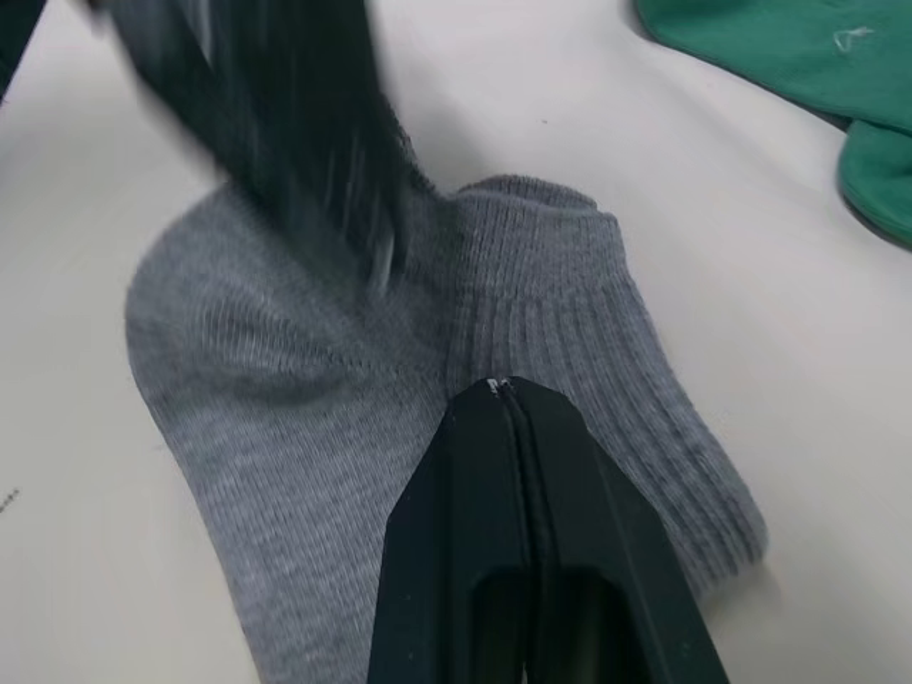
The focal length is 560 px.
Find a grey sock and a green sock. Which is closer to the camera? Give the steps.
Grey sock: pixel (295, 398), depth: about 10.5 cm
Green sock: pixel (834, 56), depth: about 18.4 cm
Compare the depths: 10.5 < 18.4
Closer to the camera: grey sock
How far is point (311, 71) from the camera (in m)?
0.066
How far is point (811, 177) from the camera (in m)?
0.164
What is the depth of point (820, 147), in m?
0.172
